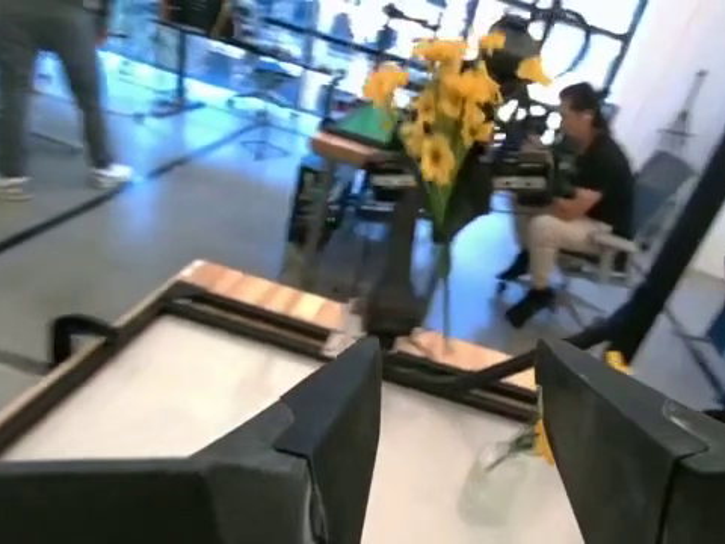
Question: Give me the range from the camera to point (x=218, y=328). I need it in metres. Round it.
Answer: Roughly 0.9 m.

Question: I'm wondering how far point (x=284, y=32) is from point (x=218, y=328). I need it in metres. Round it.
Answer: Somewhere around 4.1 m.

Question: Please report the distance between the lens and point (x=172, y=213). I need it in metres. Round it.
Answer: 3.0 m.

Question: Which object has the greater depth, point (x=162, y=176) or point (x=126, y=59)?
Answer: The more distant is point (x=126, y=59).

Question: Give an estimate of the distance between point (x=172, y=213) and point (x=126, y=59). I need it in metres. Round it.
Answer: Just about 2.7 m.

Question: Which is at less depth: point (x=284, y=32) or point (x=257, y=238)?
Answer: Point (x=257, y=238) is closer to the camera.

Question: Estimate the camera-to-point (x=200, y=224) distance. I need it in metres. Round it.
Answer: It's 3.0 m away.

